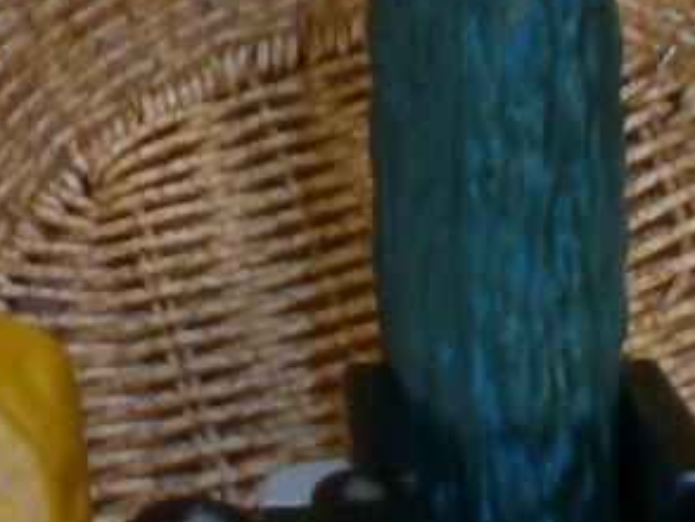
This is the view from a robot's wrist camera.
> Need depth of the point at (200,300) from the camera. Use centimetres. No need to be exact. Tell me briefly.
The point at (200,300) sits 26 cm from the camera.
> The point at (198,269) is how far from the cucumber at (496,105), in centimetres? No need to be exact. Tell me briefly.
Going straight from the cucumber at (496,105) to the point at (198,269) covers 11 cm.
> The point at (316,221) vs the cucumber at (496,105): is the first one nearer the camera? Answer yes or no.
No.
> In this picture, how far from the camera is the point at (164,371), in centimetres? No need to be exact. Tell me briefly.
The point at (164,371) is at a depth of 25 cm.
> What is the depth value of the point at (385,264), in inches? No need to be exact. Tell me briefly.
Relative to the camera, the point at (385,264) sits at a depth of 7 in.
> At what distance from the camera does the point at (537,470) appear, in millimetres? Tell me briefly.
The depth of the point at (537,470) is 164 mm.
